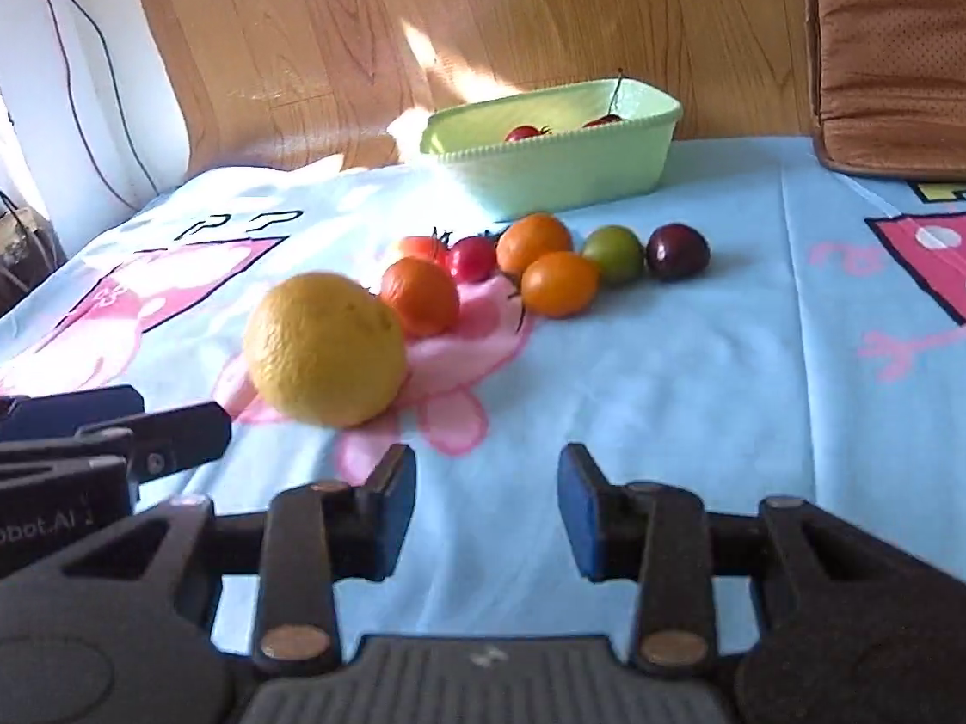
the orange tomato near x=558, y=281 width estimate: 1.4 inches
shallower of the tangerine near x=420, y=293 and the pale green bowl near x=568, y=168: the tangerine
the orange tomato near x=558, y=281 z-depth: 11.2 inches
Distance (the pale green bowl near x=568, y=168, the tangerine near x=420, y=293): 5.7 inches
